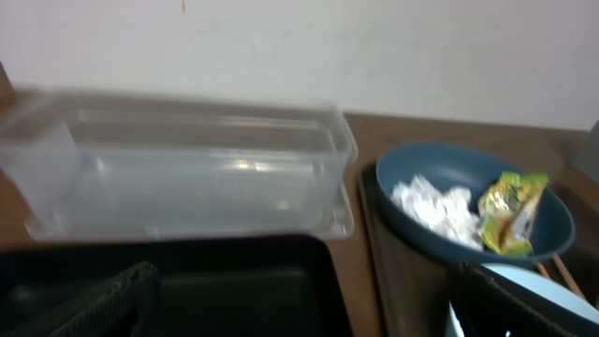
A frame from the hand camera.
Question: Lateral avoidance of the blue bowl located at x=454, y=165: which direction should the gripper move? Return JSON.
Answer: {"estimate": "left"}

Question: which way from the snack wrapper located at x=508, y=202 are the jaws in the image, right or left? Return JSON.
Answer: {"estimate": "left"}

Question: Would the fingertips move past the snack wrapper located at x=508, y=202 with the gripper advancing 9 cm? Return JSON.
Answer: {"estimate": false}

